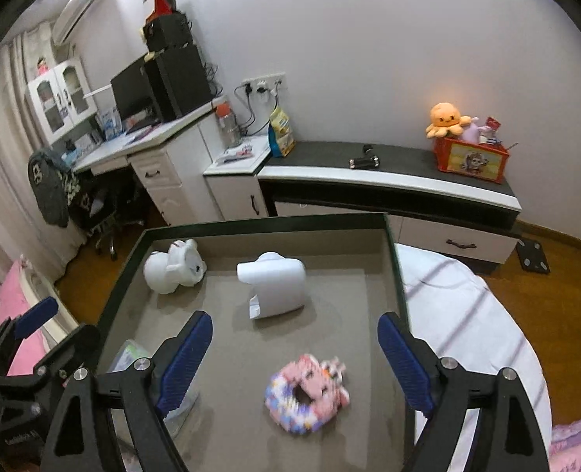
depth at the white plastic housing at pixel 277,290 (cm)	19.7
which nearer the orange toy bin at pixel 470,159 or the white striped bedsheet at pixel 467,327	white striped bedsheet
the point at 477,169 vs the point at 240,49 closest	point at 477,169
